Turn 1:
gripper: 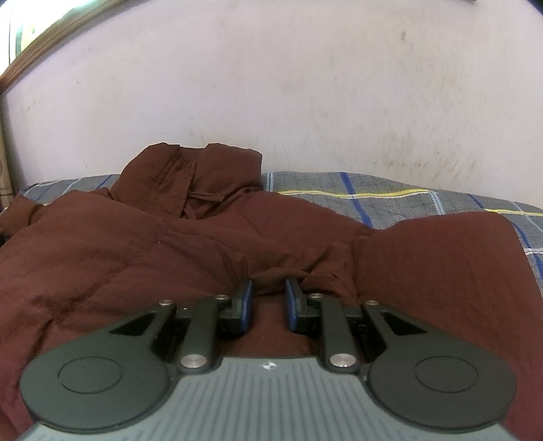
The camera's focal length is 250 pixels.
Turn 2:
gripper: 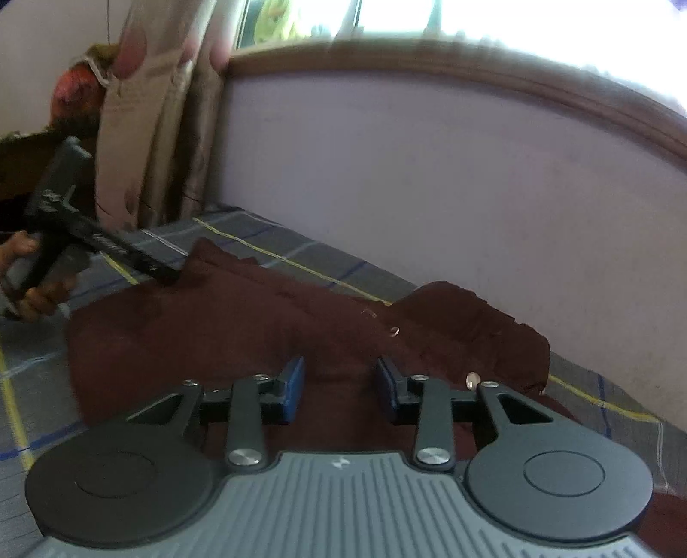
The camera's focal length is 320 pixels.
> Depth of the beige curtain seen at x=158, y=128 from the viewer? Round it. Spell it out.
Fifty-four centimetres.
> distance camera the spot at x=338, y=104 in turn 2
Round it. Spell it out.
Fifty-two centimetres.
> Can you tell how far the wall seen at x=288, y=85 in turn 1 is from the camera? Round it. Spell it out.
Thirty-four centimetres.
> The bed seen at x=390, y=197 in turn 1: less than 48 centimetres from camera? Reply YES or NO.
YES.
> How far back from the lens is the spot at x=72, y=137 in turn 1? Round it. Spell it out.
Forty centimetres.
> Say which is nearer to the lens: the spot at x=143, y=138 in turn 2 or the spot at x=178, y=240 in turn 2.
The spot at x=178, y=240 in turn 2.
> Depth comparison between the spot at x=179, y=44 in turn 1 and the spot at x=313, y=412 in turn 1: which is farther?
The spot at x=179, y=44 in turn 1.
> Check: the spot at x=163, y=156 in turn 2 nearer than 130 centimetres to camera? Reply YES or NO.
YES.
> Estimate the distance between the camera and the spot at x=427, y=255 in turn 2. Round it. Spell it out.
Fifty-one centimetres.
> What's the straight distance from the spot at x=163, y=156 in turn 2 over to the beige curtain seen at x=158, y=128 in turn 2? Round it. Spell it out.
Six centimetres.
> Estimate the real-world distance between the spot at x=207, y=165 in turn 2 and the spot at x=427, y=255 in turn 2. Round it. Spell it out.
Fifty-two centimetres.
